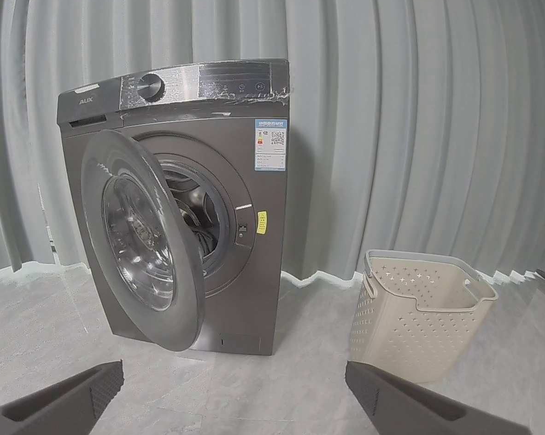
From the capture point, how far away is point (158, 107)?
468 mm

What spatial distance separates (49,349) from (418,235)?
174.3cm

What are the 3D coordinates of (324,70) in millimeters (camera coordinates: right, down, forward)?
(225, -599, 907)

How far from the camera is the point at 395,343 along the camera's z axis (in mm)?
581

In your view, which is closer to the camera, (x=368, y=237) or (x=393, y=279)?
(x=393, y=279)

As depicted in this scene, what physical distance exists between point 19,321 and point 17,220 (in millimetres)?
650

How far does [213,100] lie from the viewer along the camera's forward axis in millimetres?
471

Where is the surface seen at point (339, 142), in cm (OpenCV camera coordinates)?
(29.4, -32.5, 102.8)

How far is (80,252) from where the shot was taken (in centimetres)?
110.3

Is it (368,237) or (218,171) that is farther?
(368,237)

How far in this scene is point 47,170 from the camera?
931mm

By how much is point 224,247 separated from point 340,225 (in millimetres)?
709

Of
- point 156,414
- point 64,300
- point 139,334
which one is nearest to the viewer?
point 156,414

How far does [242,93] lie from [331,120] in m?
0.641

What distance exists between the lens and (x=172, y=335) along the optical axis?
1.279ft

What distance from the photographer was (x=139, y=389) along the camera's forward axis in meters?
0.531

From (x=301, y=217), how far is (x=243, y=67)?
73.8cm

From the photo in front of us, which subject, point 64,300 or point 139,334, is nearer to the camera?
point 139,334

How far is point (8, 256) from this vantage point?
871 millimetres

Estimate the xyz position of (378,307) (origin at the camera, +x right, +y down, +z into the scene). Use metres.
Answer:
(0.285, 0.228, 0.585)

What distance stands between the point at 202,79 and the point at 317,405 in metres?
0.887

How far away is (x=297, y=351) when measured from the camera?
30.17 inches

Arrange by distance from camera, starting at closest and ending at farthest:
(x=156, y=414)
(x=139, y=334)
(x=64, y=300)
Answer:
(x=156, y=414)
(x=139, y=334)
(x=64, y=300)
